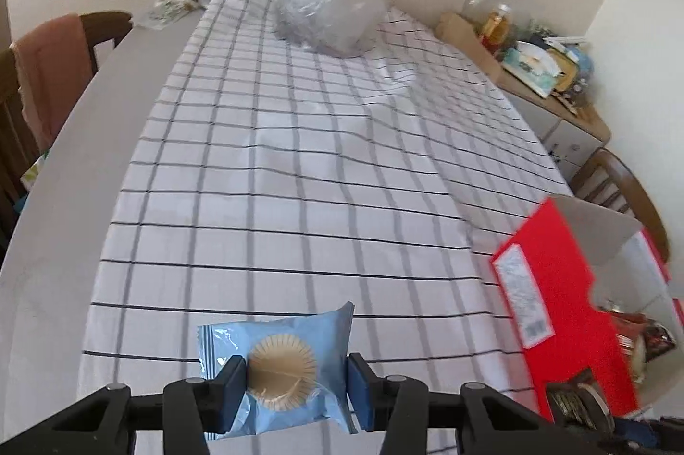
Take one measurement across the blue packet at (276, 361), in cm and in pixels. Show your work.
True size ≈ 4.6 cm
Endpoints: (275, 320), (279, 429)
Size in the image = √((279 - 275)² + (429 - 320)²) = 109 px
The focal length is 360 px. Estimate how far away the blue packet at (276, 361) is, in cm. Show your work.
Depth = focal length × true size / size in the image = 360 × 4.6 / 109 = 15.2 cm
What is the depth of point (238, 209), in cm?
31.6
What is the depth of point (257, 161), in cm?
35.1
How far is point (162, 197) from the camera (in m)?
0.30
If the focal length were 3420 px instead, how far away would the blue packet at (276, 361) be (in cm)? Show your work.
Depth = focal length × true size / size in the image = 3420 × 4.6 / 109 = 144.3 cm
